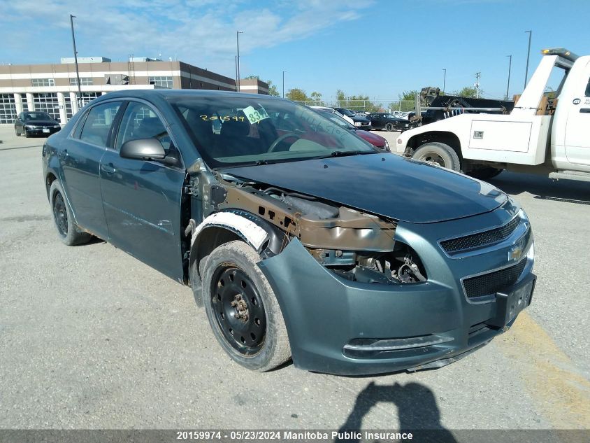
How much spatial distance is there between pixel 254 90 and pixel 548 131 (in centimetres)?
6735

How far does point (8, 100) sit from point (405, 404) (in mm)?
67513

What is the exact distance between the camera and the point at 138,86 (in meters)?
43.3

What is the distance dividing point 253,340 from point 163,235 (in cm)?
110

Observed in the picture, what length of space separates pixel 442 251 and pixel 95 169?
3.14 metres

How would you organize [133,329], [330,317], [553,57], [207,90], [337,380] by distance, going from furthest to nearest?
[553,57], [207,90], [133,329], [337,380], [330,317]

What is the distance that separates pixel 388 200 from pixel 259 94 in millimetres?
2329

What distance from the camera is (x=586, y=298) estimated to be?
3668 mm

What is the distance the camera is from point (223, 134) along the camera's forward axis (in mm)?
3243

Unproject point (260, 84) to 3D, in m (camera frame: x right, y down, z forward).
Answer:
(-6.03, -23.87, 76.38)

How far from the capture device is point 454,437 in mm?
2158

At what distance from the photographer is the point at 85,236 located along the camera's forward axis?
4947 mm

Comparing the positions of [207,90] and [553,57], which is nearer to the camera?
[207,90]

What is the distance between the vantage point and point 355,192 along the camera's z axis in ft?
8.25

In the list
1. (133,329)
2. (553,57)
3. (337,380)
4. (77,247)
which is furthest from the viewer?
(553,57)

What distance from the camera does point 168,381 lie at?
8.58 feet

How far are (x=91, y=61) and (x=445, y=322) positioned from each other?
66.6 meters

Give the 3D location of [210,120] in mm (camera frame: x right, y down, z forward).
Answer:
(-633, -756, 3295)

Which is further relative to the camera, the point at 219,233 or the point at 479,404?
the point at 219,233

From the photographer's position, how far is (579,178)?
22.2ft

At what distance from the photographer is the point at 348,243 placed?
2201 mm

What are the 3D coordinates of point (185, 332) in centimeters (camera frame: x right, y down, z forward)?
(-79, 80, 315)

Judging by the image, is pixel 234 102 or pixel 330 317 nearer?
pixel 330 317
